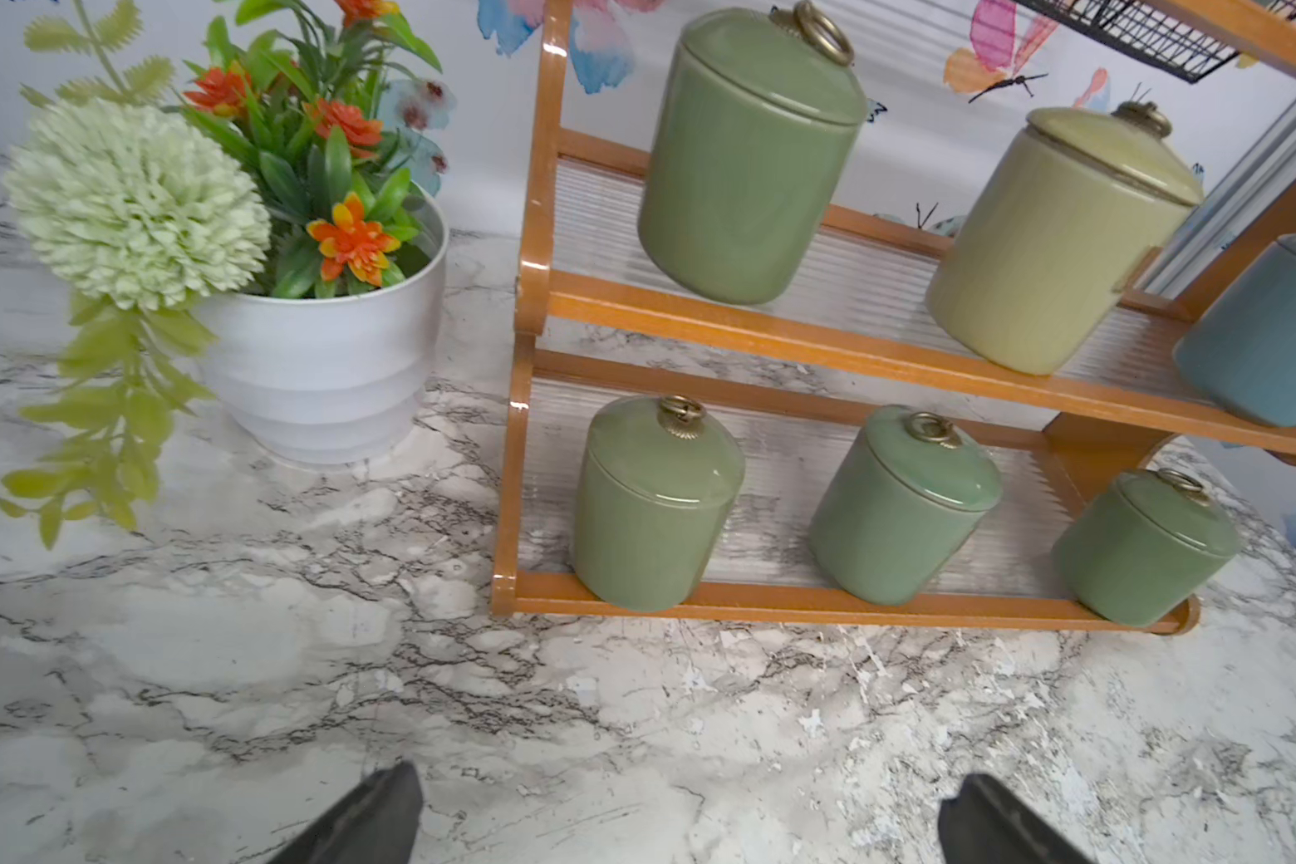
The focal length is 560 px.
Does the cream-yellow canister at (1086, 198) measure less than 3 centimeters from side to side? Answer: No
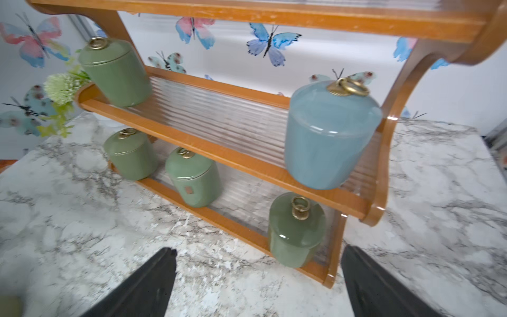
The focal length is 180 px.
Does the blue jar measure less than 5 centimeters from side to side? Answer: No
